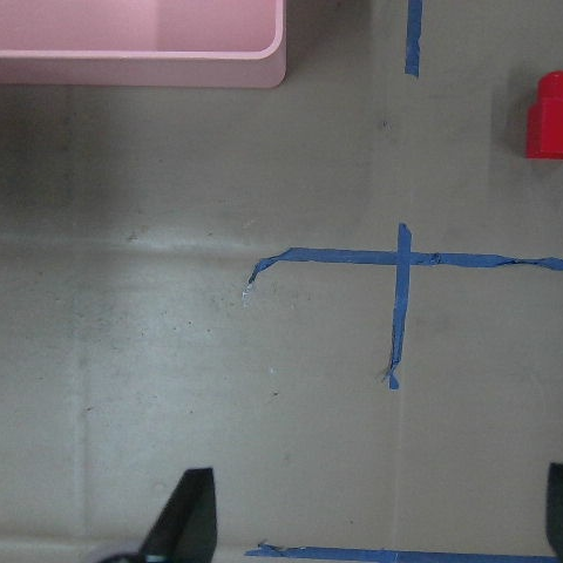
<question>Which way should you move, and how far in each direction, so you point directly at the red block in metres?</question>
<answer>0.139 m to the right and 0.151 m up in the gripper's frame.</answer>
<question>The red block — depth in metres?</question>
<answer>It's about 0.371 m away.</answer>
